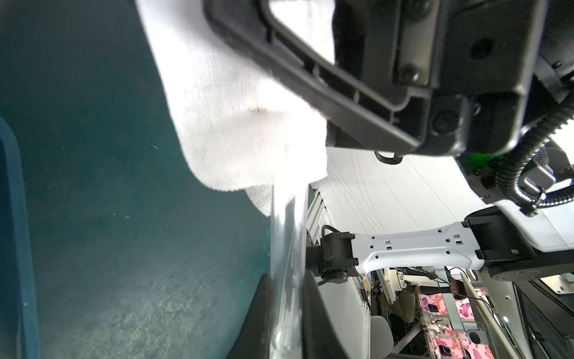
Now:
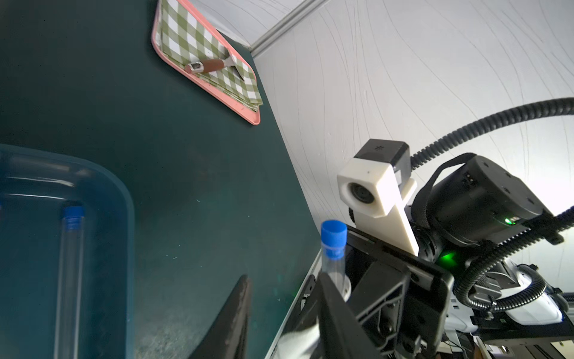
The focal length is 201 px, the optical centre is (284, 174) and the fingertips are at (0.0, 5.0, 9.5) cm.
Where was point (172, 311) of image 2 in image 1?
[130, 278]
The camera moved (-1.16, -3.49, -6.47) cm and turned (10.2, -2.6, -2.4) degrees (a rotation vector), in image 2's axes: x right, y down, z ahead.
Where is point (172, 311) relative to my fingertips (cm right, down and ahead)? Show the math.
Same point in image 1: (130, 278)
Lens distortion: small
With the camera's turn undone = (130, 278) rotated by (-10.2, 2.6, 2.4) degrees = (122, 316)
Parallax in x = 122 − 172 = -50 px
Pixels from centre = 122 − 284 = -162 px
Depth = (focal length × move right − pixels from centre × move ahead) / parallax = (201 × (-1.16) − (-162) × (-6.47)) / (-50) = (-233.16 − 1048.14) / (-50) = -1281.3 / (-50) = 25.6 cm
Right of the camera ≈ -14.3 cm
Down from the camera ≈ 16.4 cm
Offset = (right, down, depth) − fingertips = (-14.3, 16.4, 25.6) − (0.0, 5.0, 9.5) = (-14.3, 11.4, 16.1) cm
If I closed now, would that point be between the fingertips? no
